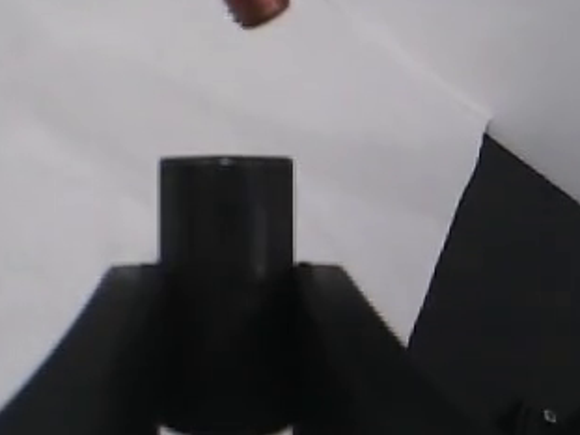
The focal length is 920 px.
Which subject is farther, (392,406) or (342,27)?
(342,27)

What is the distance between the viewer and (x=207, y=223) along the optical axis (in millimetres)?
113

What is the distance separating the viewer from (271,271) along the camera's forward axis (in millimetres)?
115

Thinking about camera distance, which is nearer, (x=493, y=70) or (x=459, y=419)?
(x=459, y=419)

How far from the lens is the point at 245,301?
11.3cm

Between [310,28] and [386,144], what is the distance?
13.4 centimetres

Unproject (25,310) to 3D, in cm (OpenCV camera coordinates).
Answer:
(-12.9, 4.5, 45.1)

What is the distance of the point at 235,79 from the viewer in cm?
67.5

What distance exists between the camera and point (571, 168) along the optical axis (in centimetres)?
82.8

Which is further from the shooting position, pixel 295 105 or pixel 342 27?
pixel 342 27

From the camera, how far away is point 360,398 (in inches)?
3.44

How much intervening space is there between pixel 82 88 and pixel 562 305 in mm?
379

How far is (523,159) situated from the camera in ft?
2.74

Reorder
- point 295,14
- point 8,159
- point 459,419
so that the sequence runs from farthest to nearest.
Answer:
1. point 295,14
2. point 8,159
3. point 459,419

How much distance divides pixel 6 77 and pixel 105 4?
0.431ft

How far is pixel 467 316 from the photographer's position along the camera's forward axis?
24.97 inches

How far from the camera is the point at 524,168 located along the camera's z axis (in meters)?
0.82

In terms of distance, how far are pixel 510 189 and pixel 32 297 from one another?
45.0 centimetres

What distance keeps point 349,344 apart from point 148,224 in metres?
0.44

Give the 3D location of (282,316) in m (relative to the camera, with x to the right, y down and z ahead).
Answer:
(-0.001, 0.012, 0.116)

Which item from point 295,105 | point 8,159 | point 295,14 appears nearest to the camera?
point 8,159

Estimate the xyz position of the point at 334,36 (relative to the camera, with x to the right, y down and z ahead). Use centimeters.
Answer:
(4.0, -15.8, 79.9)

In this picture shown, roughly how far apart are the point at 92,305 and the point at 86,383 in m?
0.02
